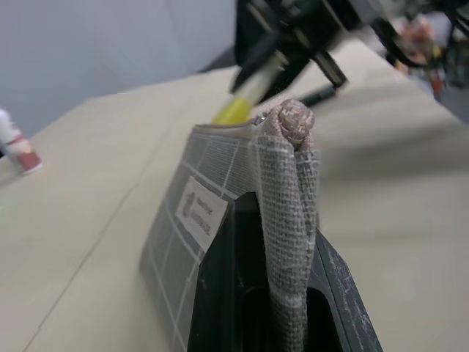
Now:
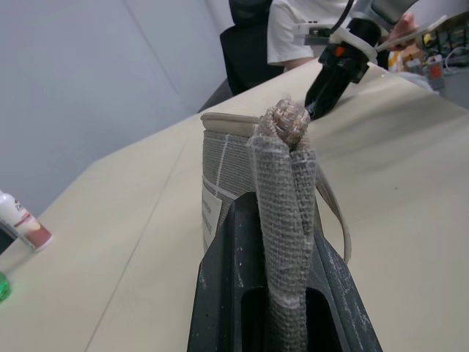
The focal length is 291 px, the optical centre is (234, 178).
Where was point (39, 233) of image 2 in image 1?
[29, 157]
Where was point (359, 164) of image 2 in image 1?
[360, 151]
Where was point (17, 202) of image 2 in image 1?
[12, 121]
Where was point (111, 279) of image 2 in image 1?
[105, 212]
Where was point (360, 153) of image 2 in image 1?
[363, 142]
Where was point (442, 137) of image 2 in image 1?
[440, 142]
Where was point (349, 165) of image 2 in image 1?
[351, 150]
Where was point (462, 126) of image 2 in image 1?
[459, 136]
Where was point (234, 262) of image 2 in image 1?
on the gripper
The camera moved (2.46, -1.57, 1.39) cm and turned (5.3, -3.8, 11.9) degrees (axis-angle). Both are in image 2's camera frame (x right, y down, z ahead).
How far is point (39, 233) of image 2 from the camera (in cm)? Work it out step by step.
Match in image 1: (29, 157)
Lens distortion: small
Corrected for the turn = (29, 157) rotated by (-5.3, 3.8, -11.9) degrees = (59, 223)
Shift in x = 59 - 39 = 20 px
Pixels from centre = 59 - 234 = -175 px
Depth = (focal length · move right - pixels from centre · move ahead) / shift = (291 · 2.46 - (-175) · 1.39) / 20 = (715.86 - (-243.25)) / 20 = 959.11 / 20 = 48.0 cm
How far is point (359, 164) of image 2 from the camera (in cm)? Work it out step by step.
Match in image 1: (360, 151)
Lens distortion: small
Corrected for the turn = (360, 151) rotated by (-5.3, 3.8, -11.9) degrees = (377, 149)
Shift in x = 377 - 359 = 18 px
Pixels from centre = 377 - 234 = 143 px
Depth = (focal length · move right - pixels from centre · move ahead) / shift = (291 · 2.46 - 143 · 1.39) / 18 = (715.86 - 198.77) / 18 = 517.09 / 18 = 28.7 cm
